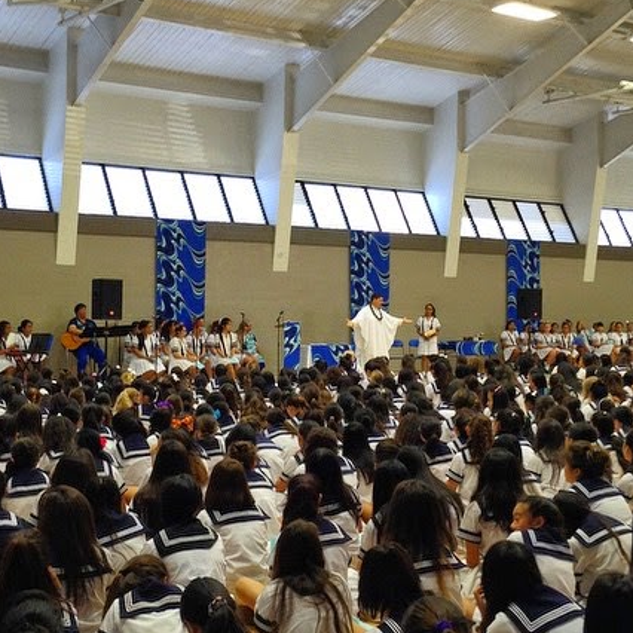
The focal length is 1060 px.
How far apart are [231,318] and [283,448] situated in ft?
39.2

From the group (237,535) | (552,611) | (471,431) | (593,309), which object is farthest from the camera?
(593,309)

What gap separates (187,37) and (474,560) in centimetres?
1401

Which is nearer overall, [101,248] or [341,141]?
[101,248]

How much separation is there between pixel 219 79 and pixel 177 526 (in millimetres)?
16032

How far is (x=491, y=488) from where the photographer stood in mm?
5434

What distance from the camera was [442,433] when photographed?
8.01 m

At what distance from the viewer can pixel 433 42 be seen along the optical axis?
1935 centimetres

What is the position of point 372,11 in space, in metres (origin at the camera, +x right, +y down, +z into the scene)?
(0.91, -5.01, 17.35)

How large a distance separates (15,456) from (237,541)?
1.36 m

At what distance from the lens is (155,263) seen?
19080 mm

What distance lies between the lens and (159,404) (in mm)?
9424

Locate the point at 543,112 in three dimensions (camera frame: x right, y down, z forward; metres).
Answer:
(4.95, -4.46, 23.08)

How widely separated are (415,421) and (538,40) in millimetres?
13907

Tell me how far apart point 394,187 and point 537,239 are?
384 cm

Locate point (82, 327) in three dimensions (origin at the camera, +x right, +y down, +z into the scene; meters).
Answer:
(-3.81, 0.18, 17.34)

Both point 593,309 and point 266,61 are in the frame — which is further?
point 593,309

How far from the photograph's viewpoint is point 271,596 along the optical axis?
13.1ft

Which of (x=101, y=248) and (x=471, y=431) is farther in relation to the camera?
(x=101, y=248)

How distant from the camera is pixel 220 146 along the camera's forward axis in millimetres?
20272

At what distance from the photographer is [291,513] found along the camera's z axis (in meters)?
4.83

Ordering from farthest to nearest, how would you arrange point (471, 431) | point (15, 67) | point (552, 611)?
1. point (15, 67)
2. point (471, 431)
3. point (552, 611)

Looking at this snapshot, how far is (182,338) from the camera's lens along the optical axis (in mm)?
17717
